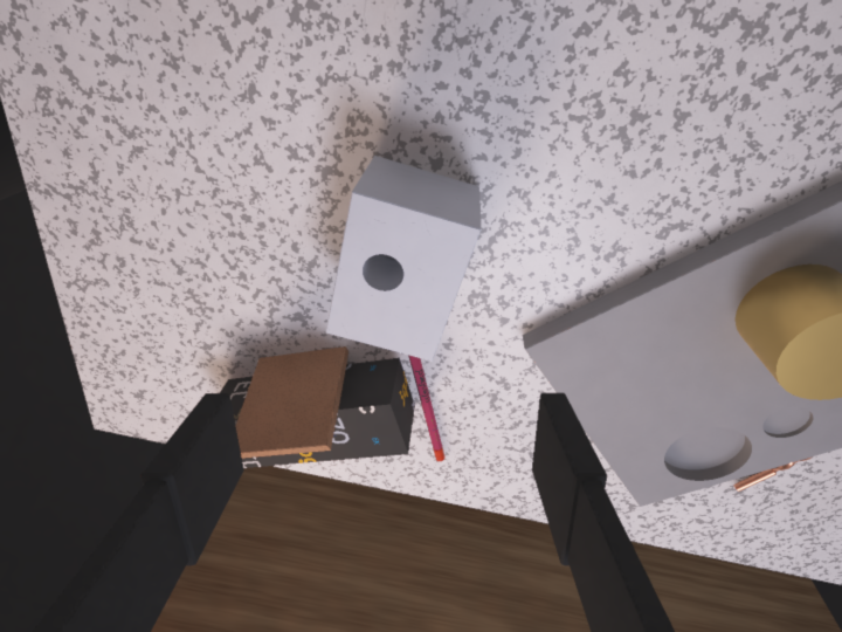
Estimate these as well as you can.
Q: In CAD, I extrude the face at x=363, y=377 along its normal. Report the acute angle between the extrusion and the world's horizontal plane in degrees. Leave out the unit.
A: 0
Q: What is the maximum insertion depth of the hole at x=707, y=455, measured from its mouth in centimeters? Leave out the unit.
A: 1
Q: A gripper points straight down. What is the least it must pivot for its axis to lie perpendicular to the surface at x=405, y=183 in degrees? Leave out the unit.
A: 90
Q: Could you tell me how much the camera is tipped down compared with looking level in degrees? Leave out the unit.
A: 56
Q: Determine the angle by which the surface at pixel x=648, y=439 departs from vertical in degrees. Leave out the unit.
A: 90
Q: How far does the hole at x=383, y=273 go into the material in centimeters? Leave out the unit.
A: 3
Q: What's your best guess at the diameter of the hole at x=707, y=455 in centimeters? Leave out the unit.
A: 5
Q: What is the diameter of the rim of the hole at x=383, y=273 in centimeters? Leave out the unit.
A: 2
